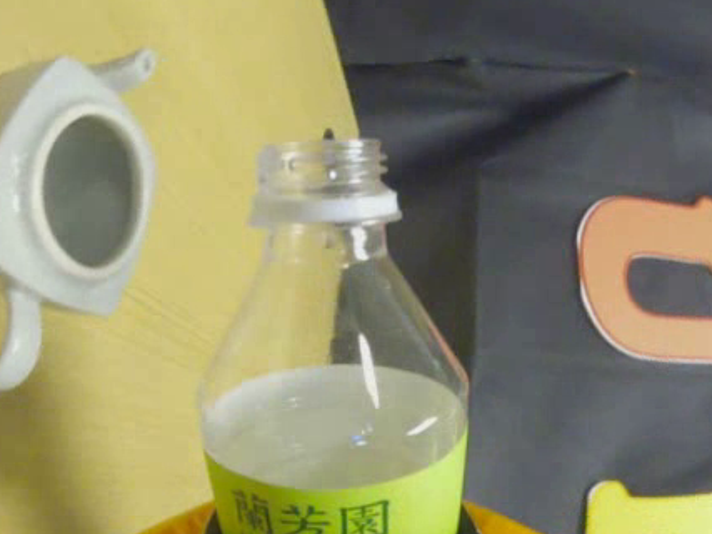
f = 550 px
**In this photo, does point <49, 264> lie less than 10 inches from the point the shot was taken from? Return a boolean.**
true

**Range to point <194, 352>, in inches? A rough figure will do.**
14 inches

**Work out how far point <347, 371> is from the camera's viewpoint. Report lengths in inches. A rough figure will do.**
4 inches

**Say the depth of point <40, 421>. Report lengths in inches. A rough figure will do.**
8 inches

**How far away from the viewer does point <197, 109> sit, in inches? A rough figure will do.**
14 inches

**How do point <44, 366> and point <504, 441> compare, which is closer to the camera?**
point <44, 366>

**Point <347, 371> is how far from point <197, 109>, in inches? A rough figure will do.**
12 inches

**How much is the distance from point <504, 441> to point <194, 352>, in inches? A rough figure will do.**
17 inches

